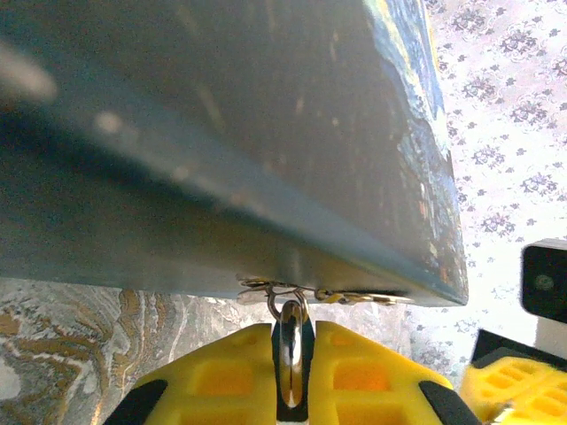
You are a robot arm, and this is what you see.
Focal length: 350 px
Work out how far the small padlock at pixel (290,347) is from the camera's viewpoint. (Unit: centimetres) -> 7.3
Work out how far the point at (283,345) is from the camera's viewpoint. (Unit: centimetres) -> 7.3
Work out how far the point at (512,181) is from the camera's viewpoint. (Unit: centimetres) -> 56.9
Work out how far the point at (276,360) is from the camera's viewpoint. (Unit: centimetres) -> 7.2
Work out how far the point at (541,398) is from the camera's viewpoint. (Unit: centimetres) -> 14.4
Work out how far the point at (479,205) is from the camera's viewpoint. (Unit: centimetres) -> 59.1
